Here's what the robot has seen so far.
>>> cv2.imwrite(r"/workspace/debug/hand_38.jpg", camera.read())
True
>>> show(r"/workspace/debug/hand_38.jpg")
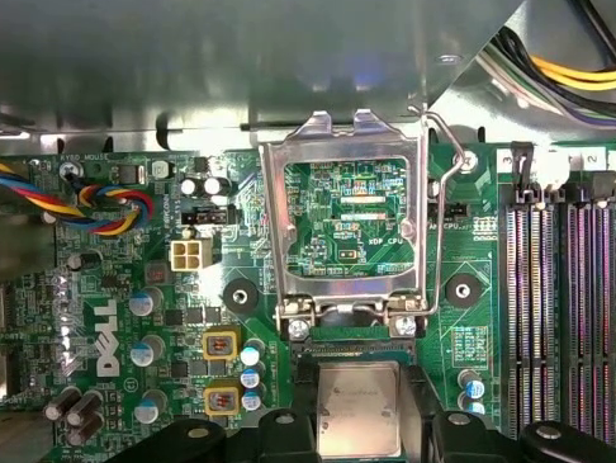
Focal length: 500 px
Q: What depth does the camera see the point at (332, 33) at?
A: Roughly 8.3 cm.
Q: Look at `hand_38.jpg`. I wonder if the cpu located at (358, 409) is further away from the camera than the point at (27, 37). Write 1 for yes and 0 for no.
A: 1
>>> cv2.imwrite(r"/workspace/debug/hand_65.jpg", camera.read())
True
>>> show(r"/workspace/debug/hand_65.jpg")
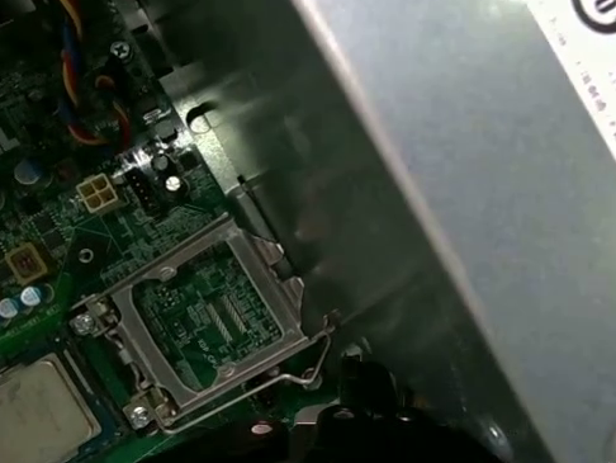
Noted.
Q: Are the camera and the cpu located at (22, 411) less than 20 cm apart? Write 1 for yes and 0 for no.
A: 1
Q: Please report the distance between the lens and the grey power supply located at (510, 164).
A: Roughly 4.2 cm.
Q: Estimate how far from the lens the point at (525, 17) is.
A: Roughly 4.2 cm.
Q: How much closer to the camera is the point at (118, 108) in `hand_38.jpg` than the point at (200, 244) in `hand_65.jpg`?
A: 3.4 cm.
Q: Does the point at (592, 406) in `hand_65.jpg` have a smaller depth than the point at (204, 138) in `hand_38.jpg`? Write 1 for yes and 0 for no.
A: 1
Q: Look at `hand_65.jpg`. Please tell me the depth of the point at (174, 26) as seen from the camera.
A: Roughly 12.7 cm.
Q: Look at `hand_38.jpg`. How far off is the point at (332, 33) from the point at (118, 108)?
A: Roughly 8.2 cm.
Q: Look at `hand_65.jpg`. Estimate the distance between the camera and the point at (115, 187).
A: Roughly 17.0 cm.
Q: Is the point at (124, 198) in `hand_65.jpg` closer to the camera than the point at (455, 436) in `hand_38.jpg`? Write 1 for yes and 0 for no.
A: 0
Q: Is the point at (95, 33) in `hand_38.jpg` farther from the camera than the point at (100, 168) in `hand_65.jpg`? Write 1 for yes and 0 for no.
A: 0
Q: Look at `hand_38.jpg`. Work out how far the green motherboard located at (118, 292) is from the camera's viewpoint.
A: Roughly 17.5 cm.
